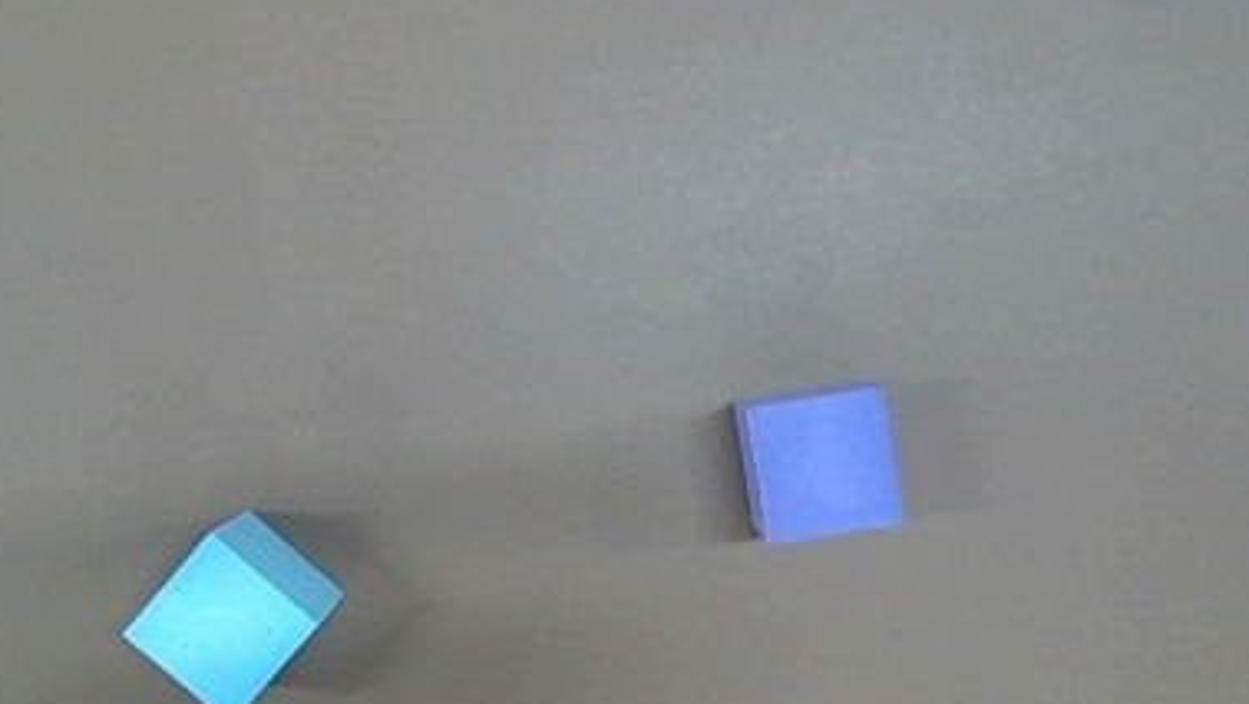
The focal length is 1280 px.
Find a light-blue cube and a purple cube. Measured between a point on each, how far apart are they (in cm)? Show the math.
Light-blue cube: at (249, 599), depth ≈ 54.4 cm
Purple cube: at (821, 464), depth ≈ 53.9 cm
Gap in the image plane ≈ 24.9 cm
Depth gap = 54.4 - 53.9 = 0.5 cm
Straight-line distance = √(gap in the image plane² + depth gap²) = √(24.9² + 0.5²) = 24.9 cm
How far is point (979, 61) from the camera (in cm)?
59.4
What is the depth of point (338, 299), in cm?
59.7
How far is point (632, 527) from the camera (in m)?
0.605
